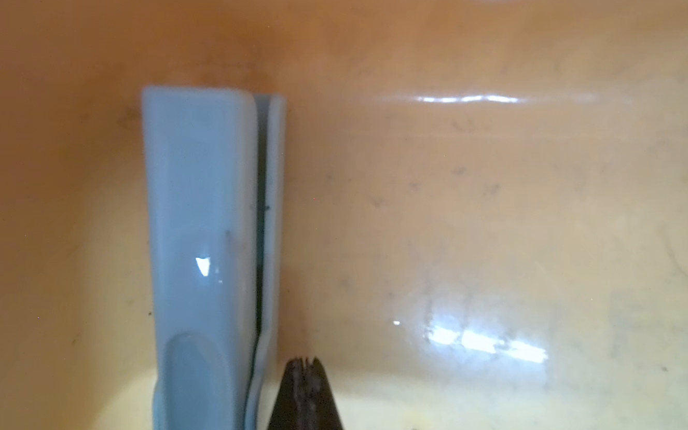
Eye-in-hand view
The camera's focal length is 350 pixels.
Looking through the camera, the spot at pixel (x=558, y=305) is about 11.2 centimeters away.
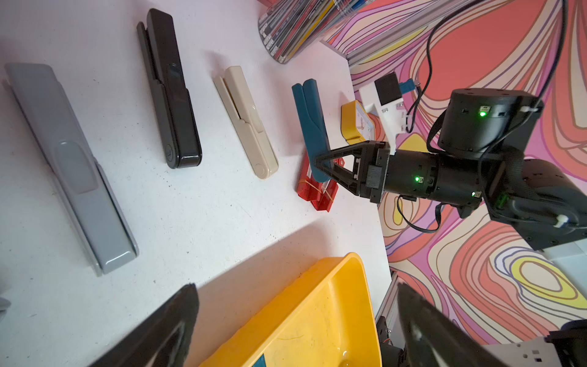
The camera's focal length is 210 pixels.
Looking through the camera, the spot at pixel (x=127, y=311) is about 17.4 centimeters away.
